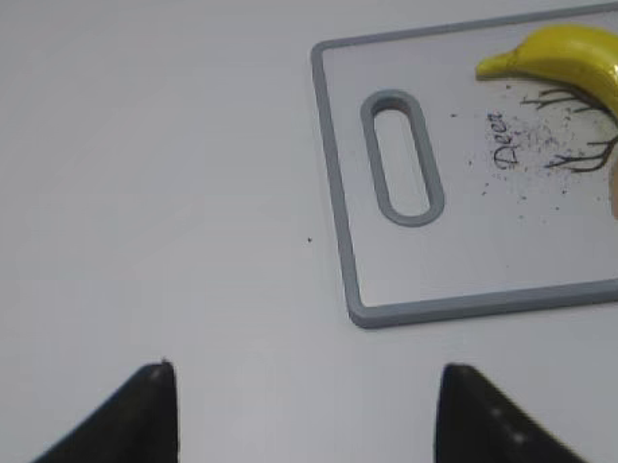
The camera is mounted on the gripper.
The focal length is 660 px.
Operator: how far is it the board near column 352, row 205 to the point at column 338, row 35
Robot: 15.9 centimeters
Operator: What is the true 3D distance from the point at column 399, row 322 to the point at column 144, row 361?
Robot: 14.3 centimeters
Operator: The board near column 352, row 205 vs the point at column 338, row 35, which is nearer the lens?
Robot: the board near column 352, row 205
